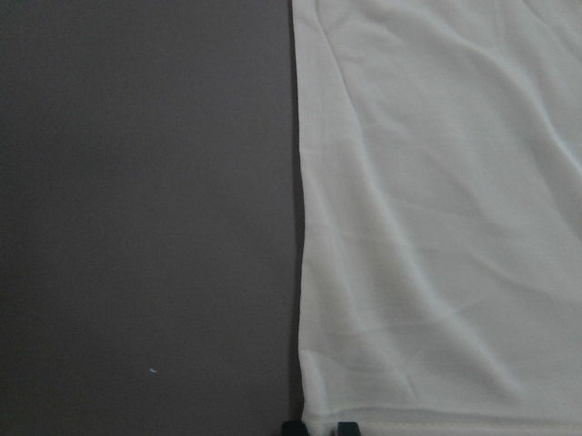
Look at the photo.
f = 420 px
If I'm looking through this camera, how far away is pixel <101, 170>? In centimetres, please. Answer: 16.6 centimetres
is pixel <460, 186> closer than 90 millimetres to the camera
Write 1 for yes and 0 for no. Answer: 0
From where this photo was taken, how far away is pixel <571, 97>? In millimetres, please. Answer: 195 millimetres
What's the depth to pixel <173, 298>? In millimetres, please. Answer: 162 millimetres
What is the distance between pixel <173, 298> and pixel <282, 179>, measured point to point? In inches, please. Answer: 2.5 inches
